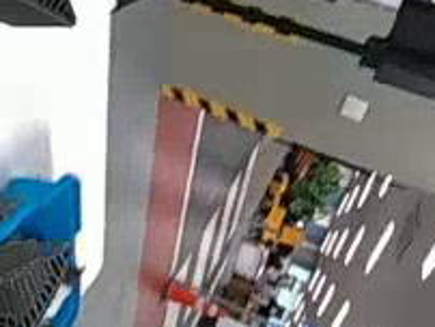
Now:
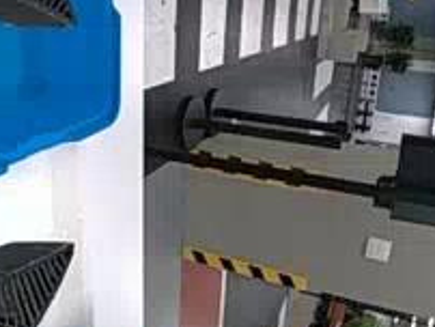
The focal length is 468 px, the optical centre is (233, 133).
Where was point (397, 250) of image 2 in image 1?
[372, 111]
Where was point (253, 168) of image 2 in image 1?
[242, 11]
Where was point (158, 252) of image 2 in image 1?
[136, 85]
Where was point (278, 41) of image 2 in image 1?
out of view
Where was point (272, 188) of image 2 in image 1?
[259, 34]
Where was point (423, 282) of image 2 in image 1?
[389, 145]
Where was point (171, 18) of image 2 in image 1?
out of view
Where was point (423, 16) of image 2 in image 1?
out of view
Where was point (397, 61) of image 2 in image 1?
out of view
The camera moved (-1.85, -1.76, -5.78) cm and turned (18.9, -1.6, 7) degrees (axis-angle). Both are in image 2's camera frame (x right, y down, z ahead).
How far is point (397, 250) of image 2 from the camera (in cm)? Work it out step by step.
Match in image 1: (372, 111)
Lens distortion: small
Without the rotation = (372, 111) rotated by (-18.9, 1.6, -7) degrees = (397, 250)
Disparity in x = 397 - 397 = 0 px, too small to triangulate
Depth by eye ≈ 249.3 cm
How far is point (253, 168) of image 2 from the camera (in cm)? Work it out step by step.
Match in image 1: (242, 11)
Lens distortion: small
Without the rotation = (242, 11) rotated by (-18.9, 1.6, -7) degrees = (250, 167)
Disparity in x = 250 - 253 = -3 px, too small to triangulate
Depth by eye ≈ 182.7 cm
